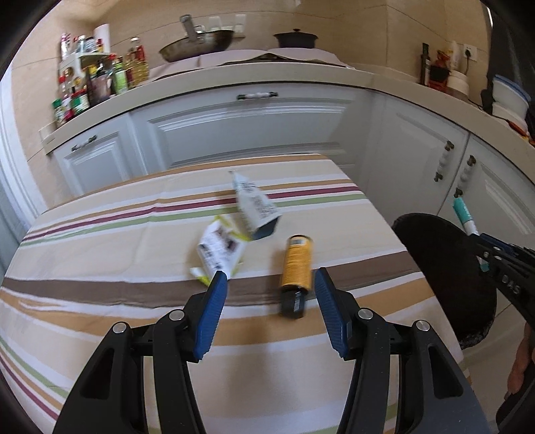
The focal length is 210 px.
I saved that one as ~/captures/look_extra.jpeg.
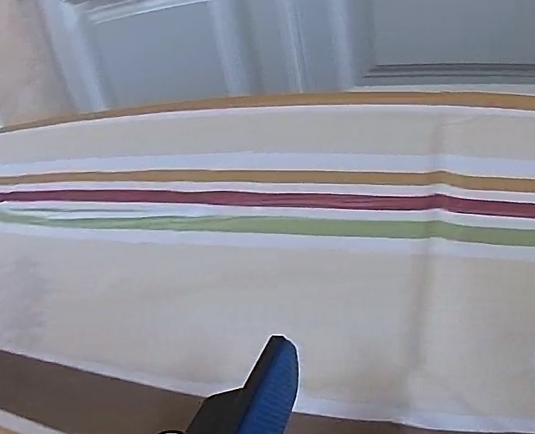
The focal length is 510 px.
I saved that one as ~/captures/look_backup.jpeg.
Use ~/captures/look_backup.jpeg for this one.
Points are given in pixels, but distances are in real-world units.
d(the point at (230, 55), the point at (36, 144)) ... 12.2 in
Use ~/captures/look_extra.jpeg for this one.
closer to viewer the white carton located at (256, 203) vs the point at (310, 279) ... the point at (310, 279)
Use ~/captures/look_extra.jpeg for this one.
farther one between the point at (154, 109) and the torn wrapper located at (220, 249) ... the point at (154, 109)
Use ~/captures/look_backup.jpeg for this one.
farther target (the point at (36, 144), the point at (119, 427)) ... the point at (36, 144)
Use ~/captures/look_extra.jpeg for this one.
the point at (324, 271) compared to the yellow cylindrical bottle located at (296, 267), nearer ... the point at (324, 271)
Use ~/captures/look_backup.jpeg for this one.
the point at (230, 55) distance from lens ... 24.7 in
